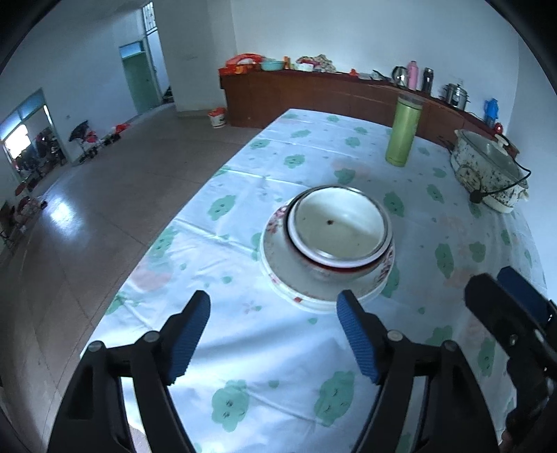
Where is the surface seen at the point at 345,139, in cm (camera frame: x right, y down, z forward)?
(20.6, -28.0, 53.3)

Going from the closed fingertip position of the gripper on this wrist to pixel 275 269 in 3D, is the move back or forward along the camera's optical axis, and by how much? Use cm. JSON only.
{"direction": "forward", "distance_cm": 12.4}

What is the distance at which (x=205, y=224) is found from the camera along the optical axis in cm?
36.4

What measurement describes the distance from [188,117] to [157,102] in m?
2.874

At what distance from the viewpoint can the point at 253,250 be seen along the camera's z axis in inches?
12.64

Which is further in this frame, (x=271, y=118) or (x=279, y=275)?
(x=271, y=118)

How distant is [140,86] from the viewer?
3.837 m

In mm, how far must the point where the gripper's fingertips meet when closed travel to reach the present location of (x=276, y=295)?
148

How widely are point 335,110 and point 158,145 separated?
242.7 cm

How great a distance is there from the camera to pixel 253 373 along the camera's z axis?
0.212m

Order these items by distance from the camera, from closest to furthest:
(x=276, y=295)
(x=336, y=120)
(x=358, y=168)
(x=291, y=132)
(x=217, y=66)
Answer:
(x=276, y=295), (x=358, y=168), (x=291, y=132), (x=336, y=120), (x=217, y=66)

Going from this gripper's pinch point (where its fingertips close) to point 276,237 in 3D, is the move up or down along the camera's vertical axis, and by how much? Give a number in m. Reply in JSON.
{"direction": "up", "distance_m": 0.037}

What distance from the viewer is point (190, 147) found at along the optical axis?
7.679 feet

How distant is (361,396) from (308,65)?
2603 mm

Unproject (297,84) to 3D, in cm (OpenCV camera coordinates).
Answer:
(26.2, -164.5, 184.2)

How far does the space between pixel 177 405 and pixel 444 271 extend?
0.436 metres

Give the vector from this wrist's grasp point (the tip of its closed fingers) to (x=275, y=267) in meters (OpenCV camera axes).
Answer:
(0.004, 0.000, 0.129)

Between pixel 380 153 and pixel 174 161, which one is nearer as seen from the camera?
pixel 380 153

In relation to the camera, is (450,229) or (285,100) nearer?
(450,229)

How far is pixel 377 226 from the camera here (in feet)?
0.744

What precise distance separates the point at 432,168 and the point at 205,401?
2.278ft

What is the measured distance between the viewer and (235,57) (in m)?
1.867

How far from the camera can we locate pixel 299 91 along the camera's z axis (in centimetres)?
188.9

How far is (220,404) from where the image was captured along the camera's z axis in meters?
0.187

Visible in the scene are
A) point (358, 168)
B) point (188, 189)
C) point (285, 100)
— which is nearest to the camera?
point (358, 168)

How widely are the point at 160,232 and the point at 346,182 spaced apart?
1.515 metres

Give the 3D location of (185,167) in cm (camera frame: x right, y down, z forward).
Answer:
(-93.4, -76.0, 205.7)
